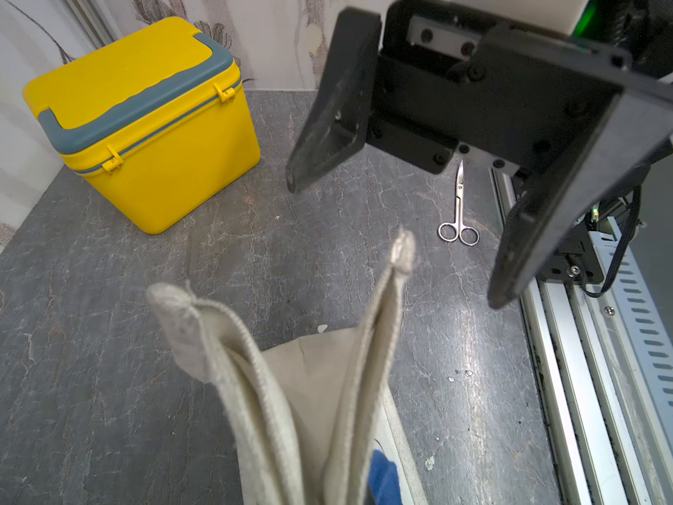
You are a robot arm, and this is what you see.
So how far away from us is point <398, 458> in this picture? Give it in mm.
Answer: 267 mm
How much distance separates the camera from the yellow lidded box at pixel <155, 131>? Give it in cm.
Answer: 27.3 cm
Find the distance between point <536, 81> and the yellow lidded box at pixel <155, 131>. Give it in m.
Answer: 0.311 m
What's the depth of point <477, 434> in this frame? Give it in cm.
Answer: 27.9 cm
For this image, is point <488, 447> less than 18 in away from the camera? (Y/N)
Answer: Y
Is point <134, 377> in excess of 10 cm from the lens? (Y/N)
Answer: Y
